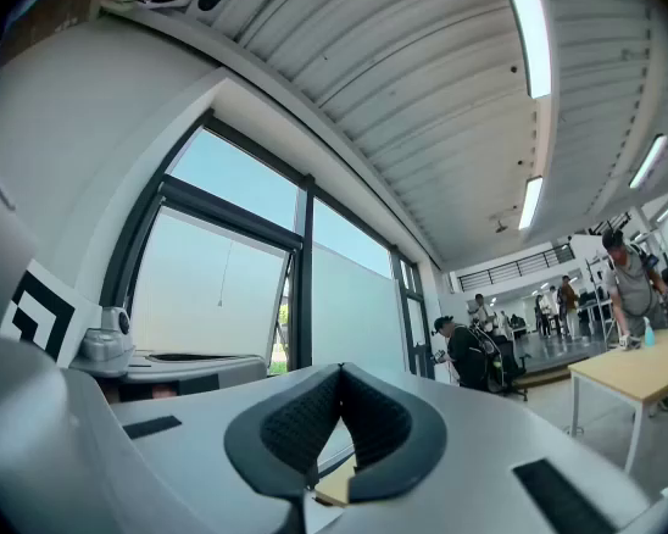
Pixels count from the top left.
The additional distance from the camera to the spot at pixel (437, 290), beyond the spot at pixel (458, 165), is 1.33 m.
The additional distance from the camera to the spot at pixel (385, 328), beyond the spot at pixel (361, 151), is 0.31 m.
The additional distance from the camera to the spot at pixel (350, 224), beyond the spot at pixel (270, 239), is 0.96 m.
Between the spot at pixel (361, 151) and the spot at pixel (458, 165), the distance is 1.07 m.
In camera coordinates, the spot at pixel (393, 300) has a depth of 2.22 m.
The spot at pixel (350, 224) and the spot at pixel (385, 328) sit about 1.20 m from each other.
